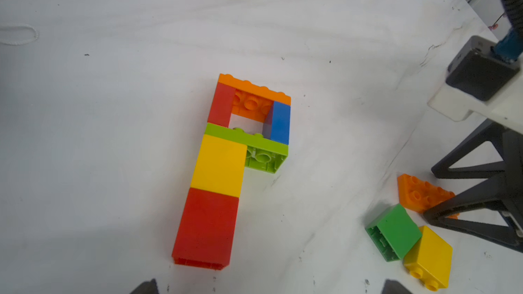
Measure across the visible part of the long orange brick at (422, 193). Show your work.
True size ≈ 3.5 cm
Opposite edges: (415, 212), (428, 181)
Apparent size = √((428 - 415)² + (212 - 181)²) = 34 px
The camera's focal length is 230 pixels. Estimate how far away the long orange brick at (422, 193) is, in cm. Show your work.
Depth = focal length · true size / apparent size = 230 · 3.5 / 34 = 23.7 cm
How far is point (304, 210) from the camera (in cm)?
19.7
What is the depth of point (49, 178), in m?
0.148
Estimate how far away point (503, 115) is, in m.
0.149
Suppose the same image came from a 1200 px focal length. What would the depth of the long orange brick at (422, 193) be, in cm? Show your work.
Depth = focal length · true size / apparent size = 1200 · 3.5 / 34 = 123.5 cm
